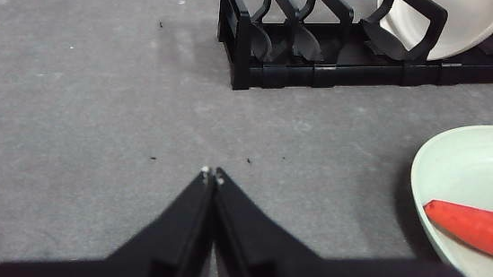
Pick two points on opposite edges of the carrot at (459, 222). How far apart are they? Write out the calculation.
Physical span ≈ 2.2 cm
Edge pixels: (456, 239), (463, 205)
Apparent span = √((463 − 456)² + (239 − 205)²) = 35 px
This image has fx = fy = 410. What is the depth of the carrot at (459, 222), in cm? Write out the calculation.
Depth = focal length × physical span ÷ apparent span = 410 × 2.2 ÷ 35 = 25.8 cm
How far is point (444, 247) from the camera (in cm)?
22.7
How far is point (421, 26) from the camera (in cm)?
46.2
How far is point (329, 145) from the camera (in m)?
0.338
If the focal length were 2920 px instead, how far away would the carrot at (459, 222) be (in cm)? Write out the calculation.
Depth = focal length × physical span ÷ apparent span = 2920 × 2.2 ÷ 35 = 183.5 cm
